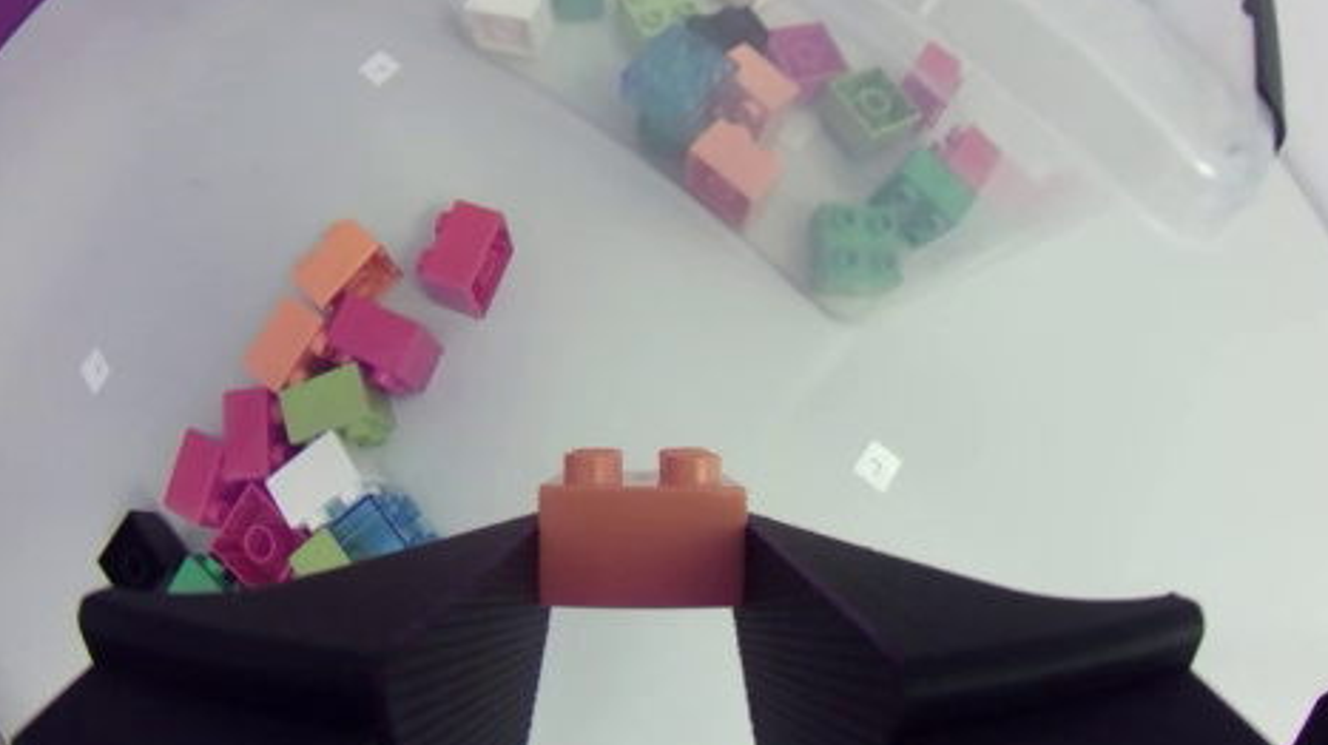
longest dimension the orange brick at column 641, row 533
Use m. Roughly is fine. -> Roughly 0.03 metres.
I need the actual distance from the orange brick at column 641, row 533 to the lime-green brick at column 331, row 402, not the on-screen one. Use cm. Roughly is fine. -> Roughly 15 centimetres in a straight line.
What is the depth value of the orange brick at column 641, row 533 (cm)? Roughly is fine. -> Approximately 9 centimetres.
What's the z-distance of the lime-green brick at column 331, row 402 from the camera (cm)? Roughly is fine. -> I'd estimate 20 centimetres.
